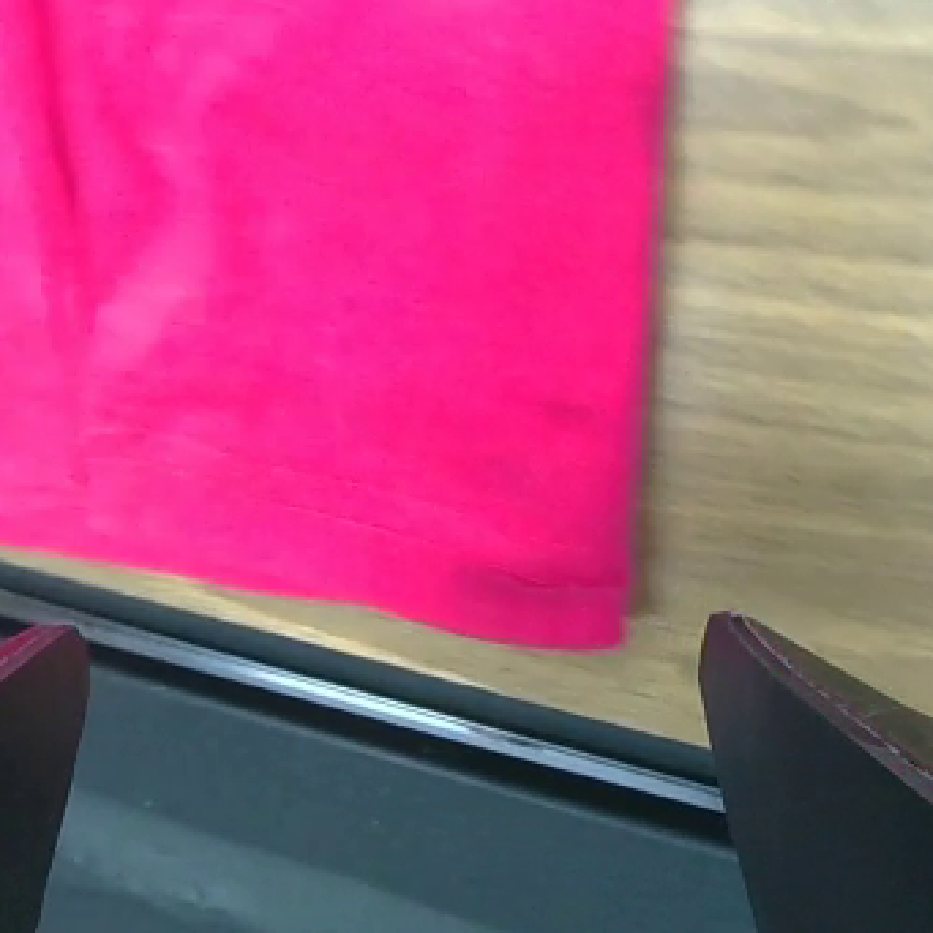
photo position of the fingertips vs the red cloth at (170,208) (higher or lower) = lower
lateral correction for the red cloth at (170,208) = left
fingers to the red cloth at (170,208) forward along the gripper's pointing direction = 3 inches
